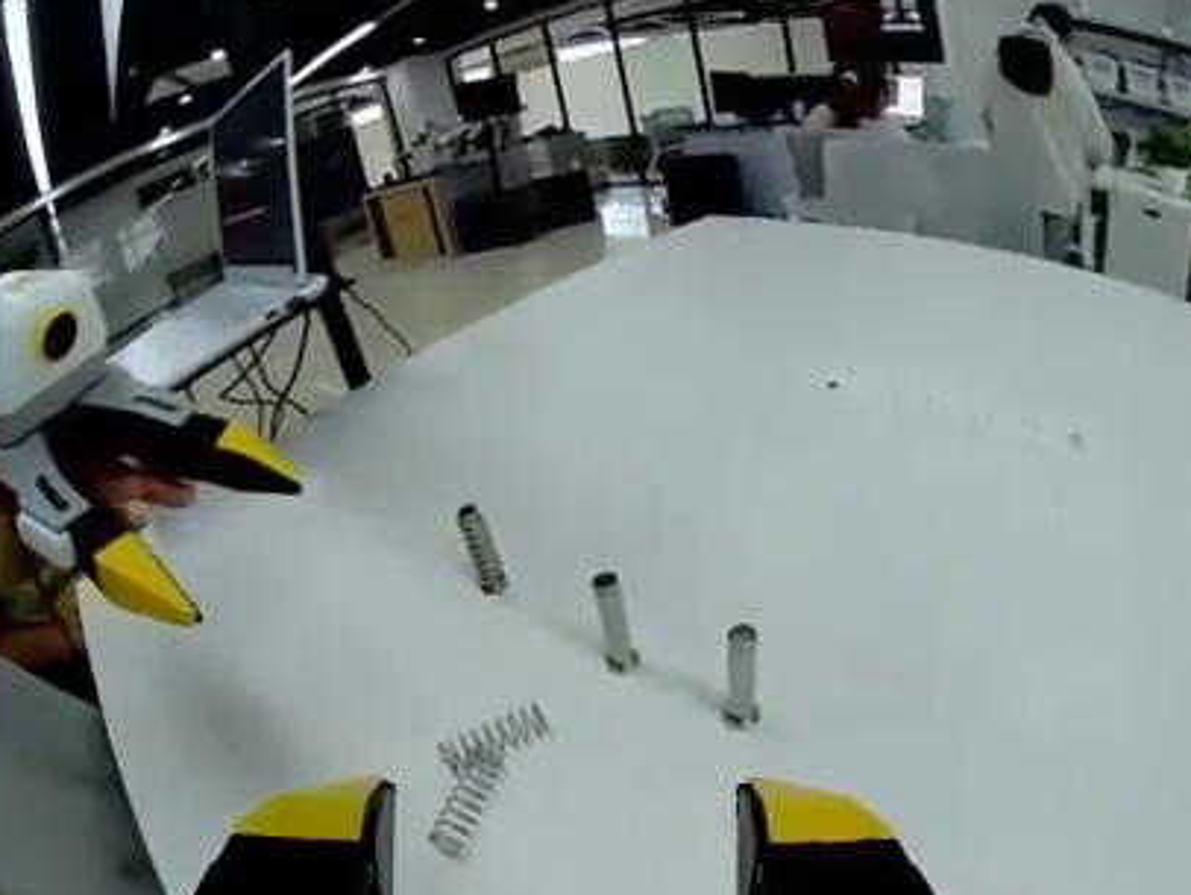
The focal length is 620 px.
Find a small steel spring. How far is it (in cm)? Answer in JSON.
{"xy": [523, 726], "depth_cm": 29.1}
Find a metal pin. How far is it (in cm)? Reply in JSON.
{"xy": [608, 597], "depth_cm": 27.4}
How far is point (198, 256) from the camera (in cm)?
465.9
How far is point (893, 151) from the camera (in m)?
0.895
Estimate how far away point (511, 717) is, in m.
0.296
